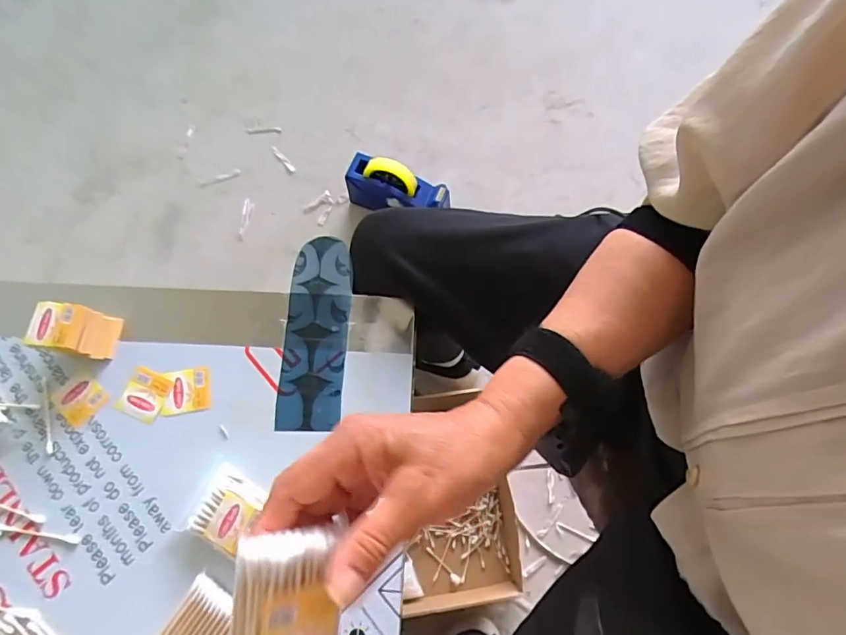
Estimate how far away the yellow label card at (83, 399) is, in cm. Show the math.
Endpoints: (61, 415), (98, 381)
Physical span ≈ 4.7 cm
Span in pixels = √((98 - 61)² + (415 - 381)²) = 50 px
Focal length ≈ 490 px
Depth = focal length × physical span / span in pixels = 490 × 4.7 / 50 = 46.1 cm
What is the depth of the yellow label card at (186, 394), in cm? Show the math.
Endpoints: (163, 403), (211, 403)
Physical span ≈ 4.5 cm
Span in pixels = 211 - 163 = 48 px
Depth = focal length × physical span / span in pixels = 490 × 4.5 / 48 = 45.9 cm
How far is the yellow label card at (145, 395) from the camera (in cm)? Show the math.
Endpoints: (156, 371), (133, 417)
Physical span ≈ 4.8 cm
Span in pixels = √((156 - 133)² + (417 - 371)²) = 51 px
Depth = focal length × physical span / span in pixels = 490 × 4.8 / 51 = 46.1 cm
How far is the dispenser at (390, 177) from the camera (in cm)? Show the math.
Endpoints: (344, 176), (450, 199)
Physical span ≈ 21.8 cm
Span in pixels = √((450 - 344)² + (199 - 176)²) = 108 px
Depth = focal length × physical span / span in pixels = 490 × 21.8 / 108 = 98.9 cm
